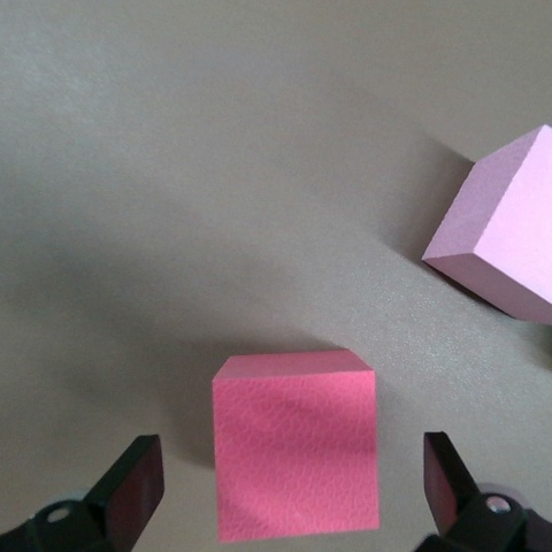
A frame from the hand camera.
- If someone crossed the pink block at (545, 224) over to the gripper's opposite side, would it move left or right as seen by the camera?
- left
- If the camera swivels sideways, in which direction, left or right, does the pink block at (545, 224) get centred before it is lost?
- right
